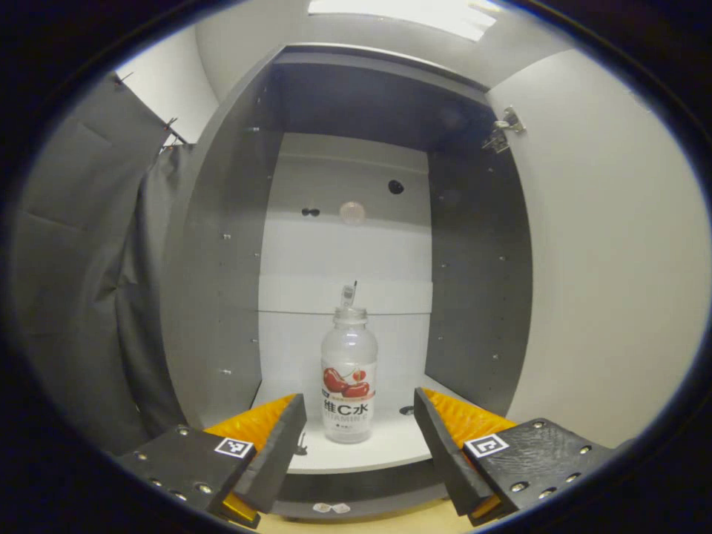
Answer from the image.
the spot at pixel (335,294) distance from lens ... 46 centimeters
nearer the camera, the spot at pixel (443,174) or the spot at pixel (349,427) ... The spot at pixel (349,427)
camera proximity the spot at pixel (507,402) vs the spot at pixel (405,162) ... The spot at pixel (507,402)
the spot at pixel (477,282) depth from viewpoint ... 36 centimeters
